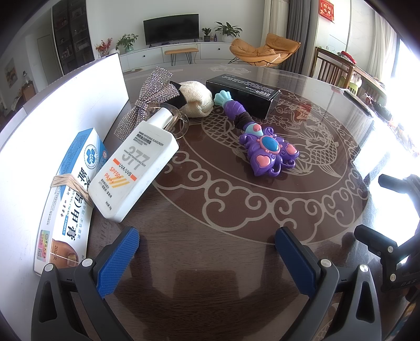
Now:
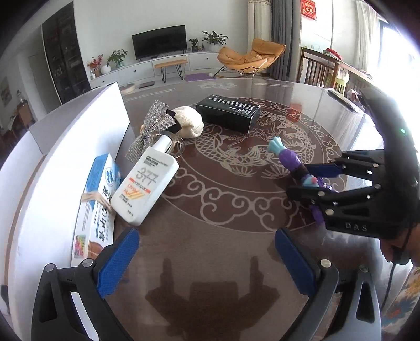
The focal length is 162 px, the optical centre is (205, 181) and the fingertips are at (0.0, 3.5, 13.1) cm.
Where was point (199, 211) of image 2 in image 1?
[201, 209]
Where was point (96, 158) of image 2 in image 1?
[78, 133]
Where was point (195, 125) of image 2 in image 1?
[203, 102]
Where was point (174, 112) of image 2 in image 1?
[179, 84]
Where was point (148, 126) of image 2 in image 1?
[145, 95]
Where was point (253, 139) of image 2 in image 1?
[271, 126]
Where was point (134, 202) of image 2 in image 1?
[115, 191]
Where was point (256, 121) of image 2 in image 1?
[274, 107]
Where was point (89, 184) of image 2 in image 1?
[64, 165]
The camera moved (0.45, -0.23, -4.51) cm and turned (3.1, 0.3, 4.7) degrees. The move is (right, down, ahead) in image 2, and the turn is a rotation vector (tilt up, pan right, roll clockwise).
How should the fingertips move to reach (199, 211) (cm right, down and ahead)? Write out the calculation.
In image 1: (201, 209)
Lens distortion: small
With the camera's turn undone = (201, 209) rotated by (-3.1, -0.3, -4.7) degrees = (203, 218)
Shift in y = 218 − 211 = 7 px, too small to triangulate
Estimated depth ≈ 16.9 cm
Right of the camera = (x − centre x) × depth ÷ focal length = (199 − 205) × 16.9 ÷ 162 = -0.6 cm
Down from the camera = (y − centre y) × depth ÷ focal length = (211 − 181) × 16.9 ÷ 162 = 3.1 cm
Offset = (right, down, depth) − fingertips = (-0.6, 3.1, 16.9) − (0.0, 3.5, 13.1) = (-0.6, -0.4, 3.8) cm
Between the fingers? no
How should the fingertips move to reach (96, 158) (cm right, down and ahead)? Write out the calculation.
In image 1: (78, 133)
Lens distortion: too large to triangulate
Estimated depth ≈ 17.0 cm
Right of the camera ≈ -13.9 cm
Down from the camera ≈ -3.1 cm
Offset = (right, down, depth) − fingertips = (-13.9, -3.1, 17.0) − (0.0, 3.5, 13.1) = (-13.9, -6.6, 3.9) cm
Between the fingers? no
